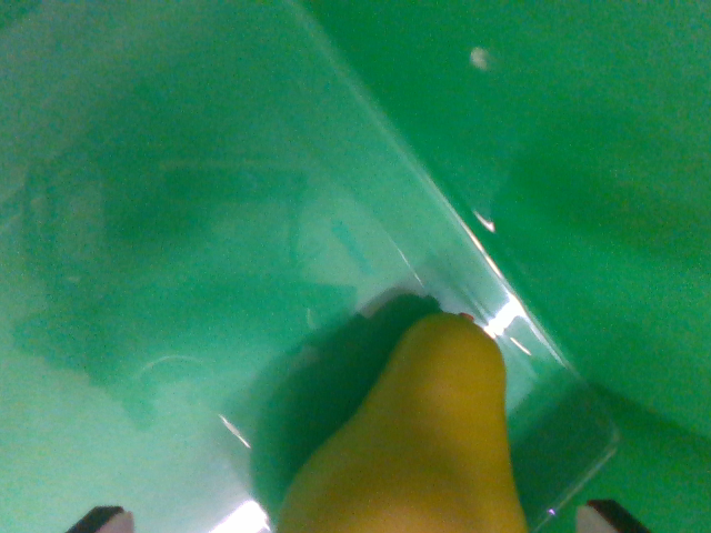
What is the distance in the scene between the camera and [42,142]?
0.578ft

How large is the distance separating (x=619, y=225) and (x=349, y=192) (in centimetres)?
7.7

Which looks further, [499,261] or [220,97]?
[499,261]

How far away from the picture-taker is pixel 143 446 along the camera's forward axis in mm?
192

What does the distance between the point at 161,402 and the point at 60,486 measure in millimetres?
34

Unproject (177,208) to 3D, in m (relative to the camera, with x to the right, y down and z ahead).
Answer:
(-0.050, -0.018, 0.187)

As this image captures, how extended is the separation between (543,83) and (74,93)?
0.385 feet

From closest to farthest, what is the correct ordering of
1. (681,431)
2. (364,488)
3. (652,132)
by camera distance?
(652,132) < (364,488) < (681,431)

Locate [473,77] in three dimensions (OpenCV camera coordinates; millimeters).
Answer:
(26, -46, 158)

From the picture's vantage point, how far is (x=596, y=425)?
23.1cm

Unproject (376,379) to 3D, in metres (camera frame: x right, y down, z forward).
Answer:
(0.005, 0.033, 0.210)

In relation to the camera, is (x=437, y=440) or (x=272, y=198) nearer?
(x=437, y=440)

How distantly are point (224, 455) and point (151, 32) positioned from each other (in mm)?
119

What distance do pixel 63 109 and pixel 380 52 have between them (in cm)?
8.3

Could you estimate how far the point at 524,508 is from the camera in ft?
0.750

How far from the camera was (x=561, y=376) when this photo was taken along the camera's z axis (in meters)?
0.228

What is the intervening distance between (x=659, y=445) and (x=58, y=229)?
7.35 inches

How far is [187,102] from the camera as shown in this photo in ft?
0.606

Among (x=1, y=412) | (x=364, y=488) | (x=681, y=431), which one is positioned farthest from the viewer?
(x=681, y=431)

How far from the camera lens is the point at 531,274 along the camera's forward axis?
20.6 centimetres

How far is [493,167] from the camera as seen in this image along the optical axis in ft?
0.586

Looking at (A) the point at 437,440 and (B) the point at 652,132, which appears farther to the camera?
(A) the point at 437,440

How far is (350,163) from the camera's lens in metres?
0.200
